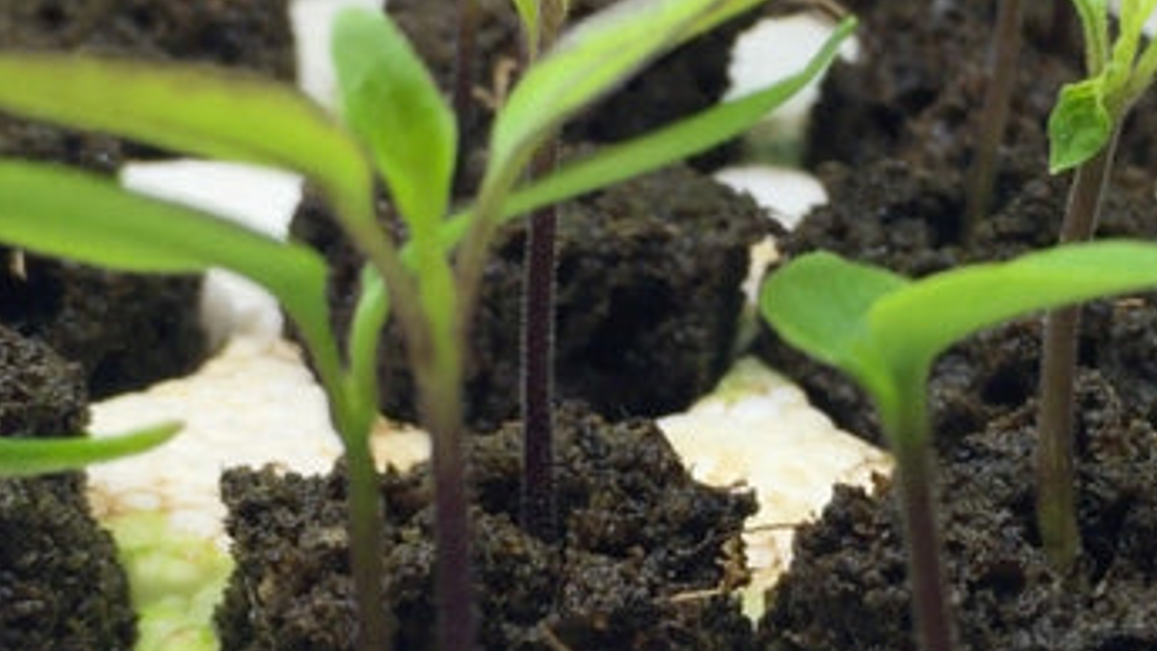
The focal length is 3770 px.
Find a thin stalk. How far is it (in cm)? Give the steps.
Location: (1061, 377)
Opposite edges: (1054, 568), (1115, 119)
Size in the image = sqrt((1115 - 1054)^2 + (568 - 119)^2) = 453 px
True size: about 2.7 cm
Distance = focal length * true size / size in the image = 3770 * 2.7 / 453 = 22.5 cm
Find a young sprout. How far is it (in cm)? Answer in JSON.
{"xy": [1115, 102], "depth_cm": 21.7}
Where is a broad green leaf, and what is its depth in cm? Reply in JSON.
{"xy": [645, 41], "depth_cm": 17.3}
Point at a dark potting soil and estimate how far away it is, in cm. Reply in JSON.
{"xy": [1091, 642], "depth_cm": 21.7}
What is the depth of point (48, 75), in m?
0.162
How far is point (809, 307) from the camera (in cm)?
18.0
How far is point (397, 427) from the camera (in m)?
0.269
